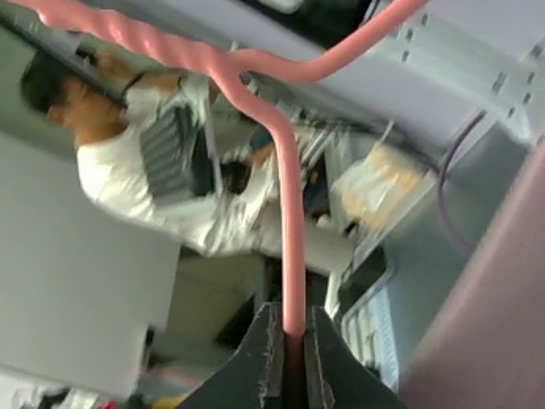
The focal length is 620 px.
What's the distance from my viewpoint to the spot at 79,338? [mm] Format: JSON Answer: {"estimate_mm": 2193}
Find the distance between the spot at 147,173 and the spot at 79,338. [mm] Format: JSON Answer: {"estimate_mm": 1391}
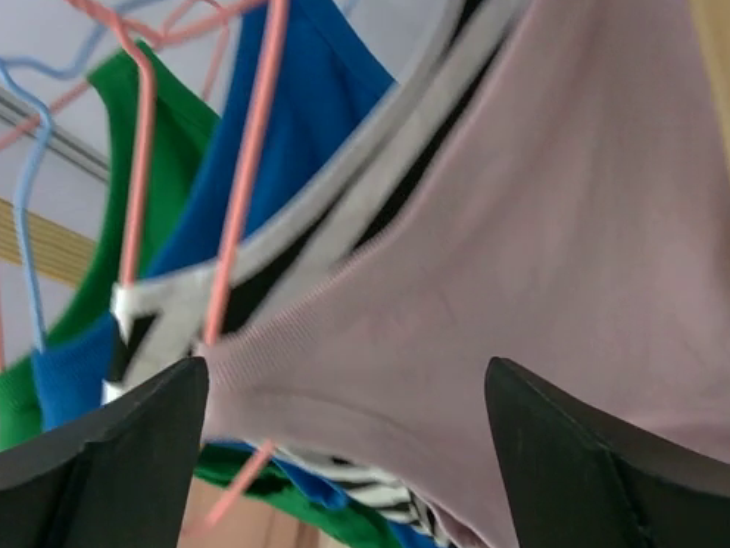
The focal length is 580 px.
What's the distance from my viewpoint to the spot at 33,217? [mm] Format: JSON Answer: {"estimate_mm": 491}
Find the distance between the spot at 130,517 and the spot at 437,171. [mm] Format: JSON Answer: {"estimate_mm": 155}
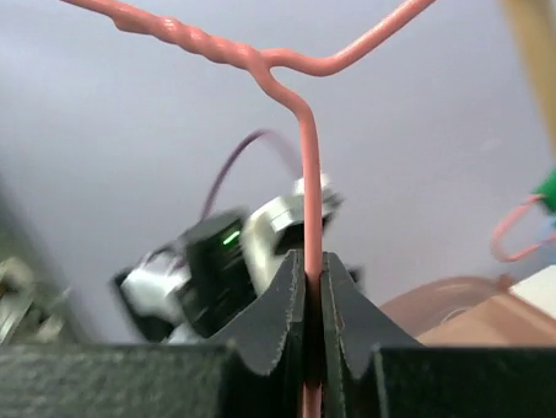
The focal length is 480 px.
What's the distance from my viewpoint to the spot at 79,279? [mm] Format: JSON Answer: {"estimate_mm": 854}
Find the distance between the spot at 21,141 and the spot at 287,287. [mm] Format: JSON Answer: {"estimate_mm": 806}
